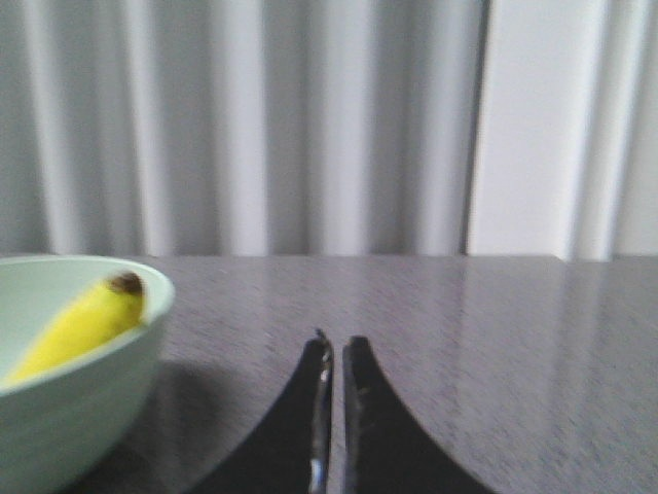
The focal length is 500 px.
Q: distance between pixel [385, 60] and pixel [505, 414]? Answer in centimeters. about 44.0 cm
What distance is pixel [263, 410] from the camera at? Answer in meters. about 0.337 m
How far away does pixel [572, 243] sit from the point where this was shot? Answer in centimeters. about 65.1 cm
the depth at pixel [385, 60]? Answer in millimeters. about 617 mm
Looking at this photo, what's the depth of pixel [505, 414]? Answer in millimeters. about 331 mm
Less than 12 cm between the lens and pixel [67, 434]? nope
